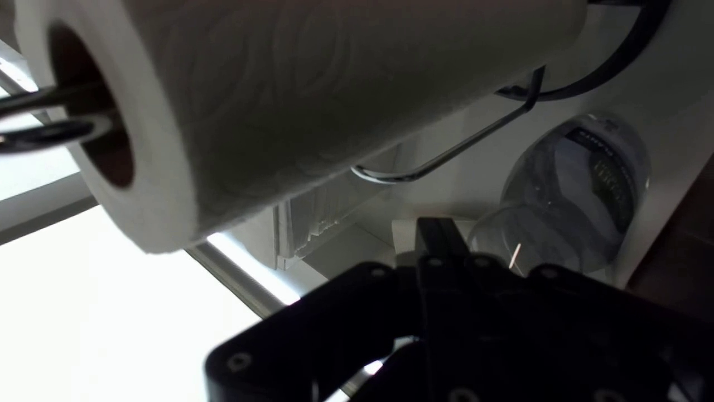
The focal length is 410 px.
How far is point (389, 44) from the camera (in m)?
0.12
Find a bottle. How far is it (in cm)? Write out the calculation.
Pixel: (576, 183)
Opposite edges: (515, 164), (624, 235)
Size in pixels = sqrt((624 - 515)^2 + (235 - 164)^2) = 130 px
Physical size: about 8.0 cm
Depth = focal length * physical size / size in pixels = 410 * 8.0 / 130 = 25.2 cm
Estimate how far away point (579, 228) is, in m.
0.23
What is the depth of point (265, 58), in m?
0.09
